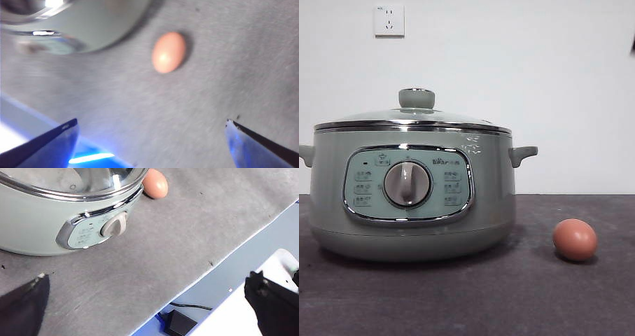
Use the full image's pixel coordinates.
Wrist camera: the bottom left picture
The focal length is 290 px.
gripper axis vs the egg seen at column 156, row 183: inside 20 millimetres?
No.
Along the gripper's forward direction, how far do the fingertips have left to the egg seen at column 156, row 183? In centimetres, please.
39.3
